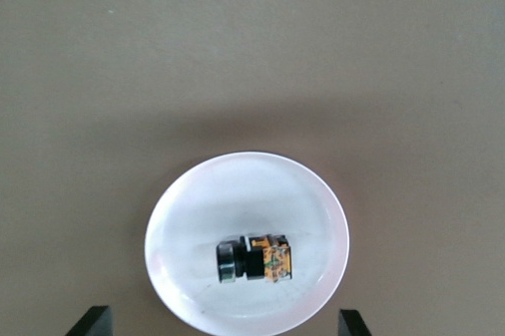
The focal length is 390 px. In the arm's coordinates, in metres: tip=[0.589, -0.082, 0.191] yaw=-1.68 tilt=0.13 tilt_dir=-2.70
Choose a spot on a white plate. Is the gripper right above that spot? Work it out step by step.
White plate: pixel (246, 193)
Going straight down, the gripper lands at: (225, 196)
Error right in the picture ≈ 0.019 m
Error up in the picture ≈ 0.003 m
Picture right, in the arm's axes = (cos(yaw), sin(yaw)) = (cos(-1.68), sin(-1.68)) = (-0.109, -0.994)
Picture up, in the arm's axes = (-sin(yaw), cos(yaw)) = (0.994, -0.109)
Move = error right × picture right + error up × picture up = 0.019 × (-0.109, -0.994) + 0.003 × (0.994, -0.109) = (0.001, -0.019) m
Goal = tip + move = (0.589, -0.082) + (0.001, -0.019) = (0.590, -0.101) m
Length of the move = √(0.001² + (-0.019)²) = 0.019 m
Lined up (within 0.02 m)? 0.019 < 0.02, so yes
